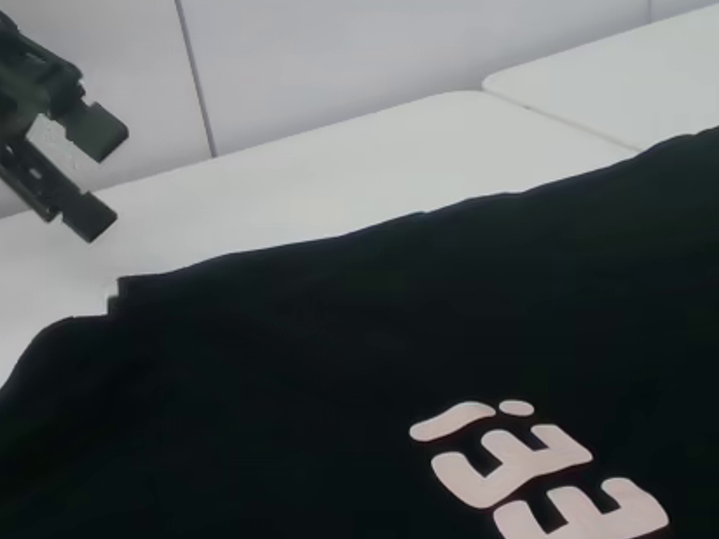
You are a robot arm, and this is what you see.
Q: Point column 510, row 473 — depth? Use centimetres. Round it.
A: approximately 38 cm
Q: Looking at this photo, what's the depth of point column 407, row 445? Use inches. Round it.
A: approximately 16 in
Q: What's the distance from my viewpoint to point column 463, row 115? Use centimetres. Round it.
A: approximately 75 cm
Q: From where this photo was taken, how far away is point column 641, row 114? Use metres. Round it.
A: approximately 0.69 m
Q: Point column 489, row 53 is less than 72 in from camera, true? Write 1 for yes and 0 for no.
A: 1
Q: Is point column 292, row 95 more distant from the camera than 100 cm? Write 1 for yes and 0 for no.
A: 0
